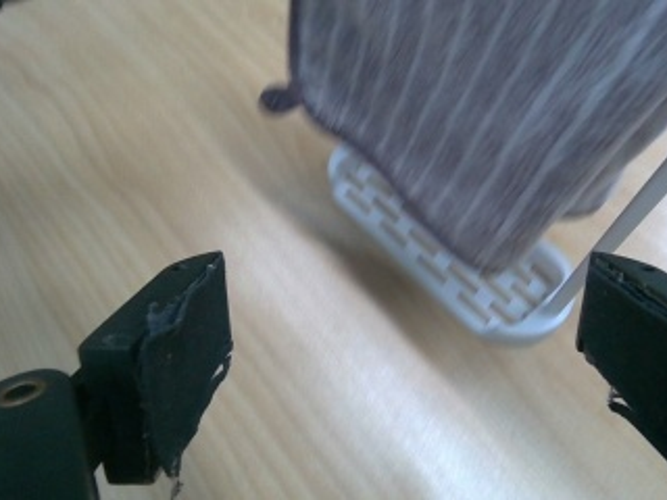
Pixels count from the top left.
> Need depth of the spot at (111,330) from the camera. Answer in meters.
roughly 0.068 m
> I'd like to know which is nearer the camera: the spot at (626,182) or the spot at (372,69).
the spot at (372,69)
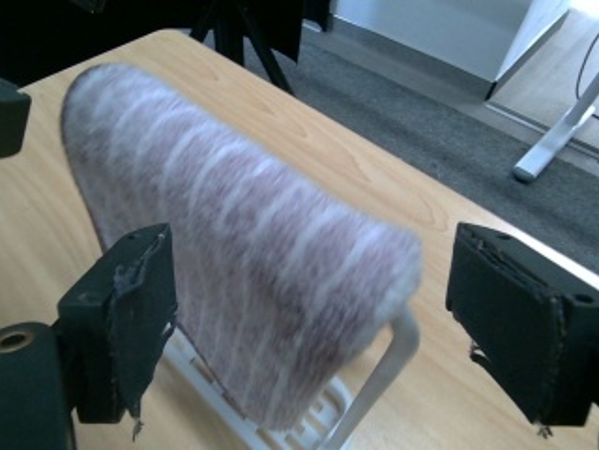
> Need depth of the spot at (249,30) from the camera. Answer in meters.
roughly 1.335 m
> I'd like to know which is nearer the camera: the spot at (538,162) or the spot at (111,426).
the spot at (111,426)
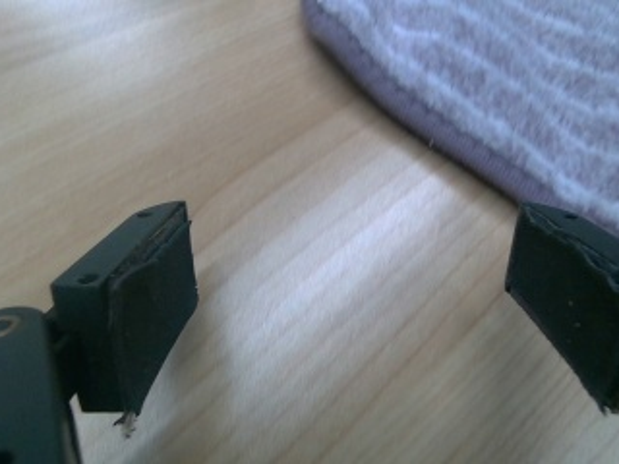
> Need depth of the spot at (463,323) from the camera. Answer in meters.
roughly 0.112 m
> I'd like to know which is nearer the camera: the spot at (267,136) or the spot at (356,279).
the spot at (356,279)
